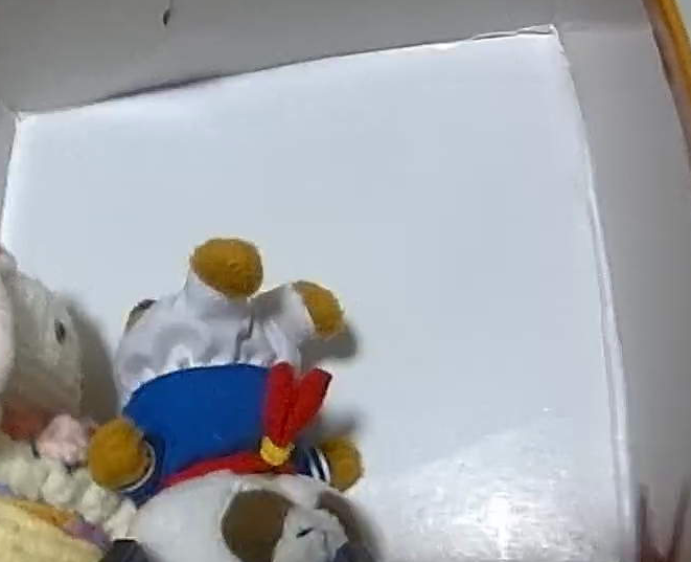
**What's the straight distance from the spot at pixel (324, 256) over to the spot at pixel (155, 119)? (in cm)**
8.2

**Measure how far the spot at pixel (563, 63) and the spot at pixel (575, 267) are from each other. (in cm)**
6.9

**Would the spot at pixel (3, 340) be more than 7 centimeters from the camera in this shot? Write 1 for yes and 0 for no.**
1

